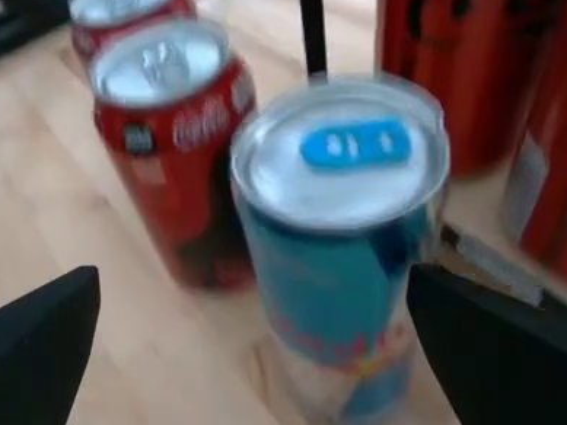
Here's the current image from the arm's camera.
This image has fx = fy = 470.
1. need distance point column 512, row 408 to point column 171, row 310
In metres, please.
0.185 m
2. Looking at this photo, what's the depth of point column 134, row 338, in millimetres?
231 mm
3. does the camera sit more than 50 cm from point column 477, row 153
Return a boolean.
False
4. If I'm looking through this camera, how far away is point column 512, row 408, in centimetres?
8.2 cm
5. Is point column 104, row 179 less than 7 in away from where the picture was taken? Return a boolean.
False
